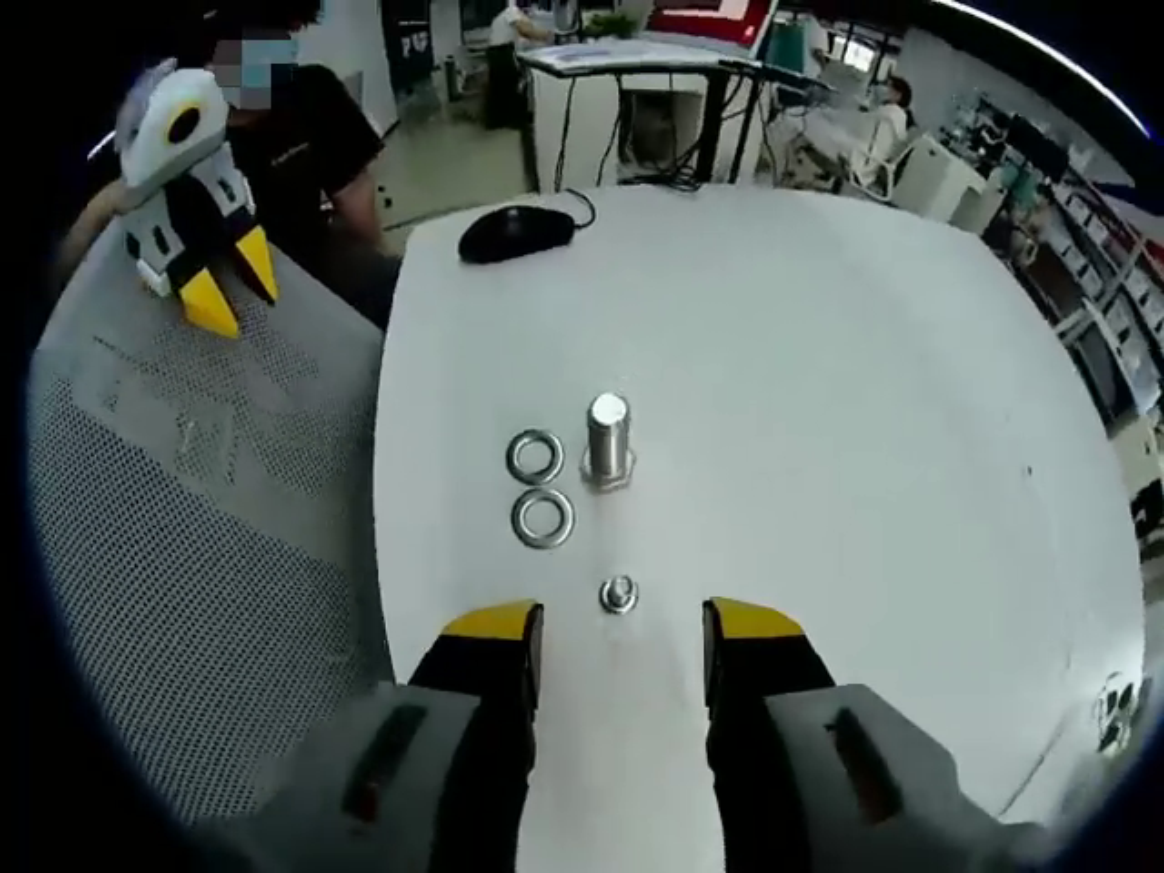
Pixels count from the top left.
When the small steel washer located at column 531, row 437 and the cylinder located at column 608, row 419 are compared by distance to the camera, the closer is the cylinder.
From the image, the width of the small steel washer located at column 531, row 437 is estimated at 3.5 centimeters.
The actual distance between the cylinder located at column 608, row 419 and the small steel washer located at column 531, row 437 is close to 8.6 centimeters.
